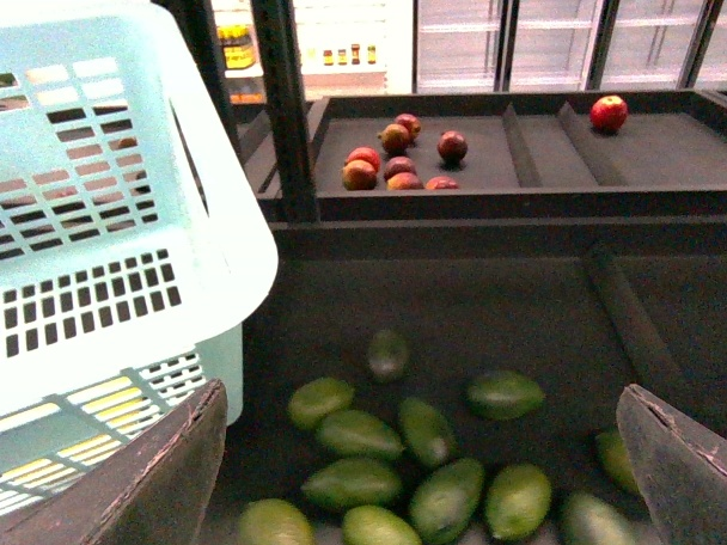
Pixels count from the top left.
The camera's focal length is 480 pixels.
| in-plane offset from the gripper axis to the black post seen at [269, 44] | 10.4 cm to the left and 5.1 cm up |
| fingertip distance (the basket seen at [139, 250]) | 40.8 cm |
| depth at the black post seen at [269, 44] | 39.6 cm |
